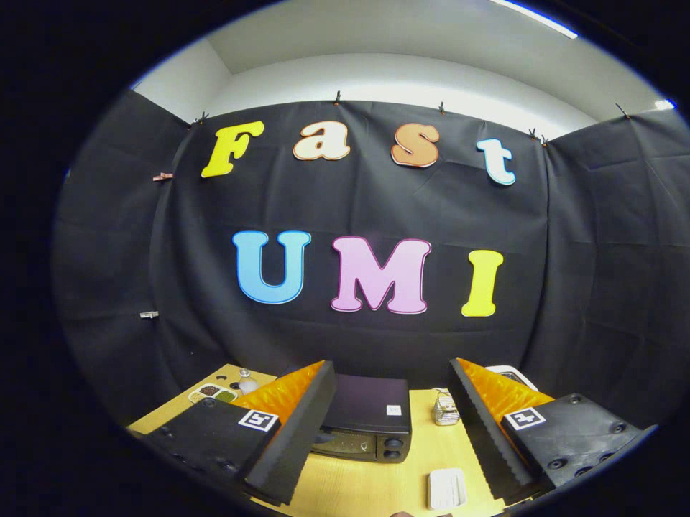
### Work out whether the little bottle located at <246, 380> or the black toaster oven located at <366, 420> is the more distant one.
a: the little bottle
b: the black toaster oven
a: the little bottle

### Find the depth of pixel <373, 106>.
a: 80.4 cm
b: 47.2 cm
a: 80.4 cm

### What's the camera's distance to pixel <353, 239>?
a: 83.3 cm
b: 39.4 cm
a: 83.3 cm

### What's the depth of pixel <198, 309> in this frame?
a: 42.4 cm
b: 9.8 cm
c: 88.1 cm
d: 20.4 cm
c: 88.1 cm

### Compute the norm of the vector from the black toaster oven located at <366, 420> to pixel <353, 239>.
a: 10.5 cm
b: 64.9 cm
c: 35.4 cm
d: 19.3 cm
b: 64.9 cm

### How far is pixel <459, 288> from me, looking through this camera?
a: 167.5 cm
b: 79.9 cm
b: 79.9 cm

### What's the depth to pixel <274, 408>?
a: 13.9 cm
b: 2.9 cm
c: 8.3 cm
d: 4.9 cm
c: 8.3 cm

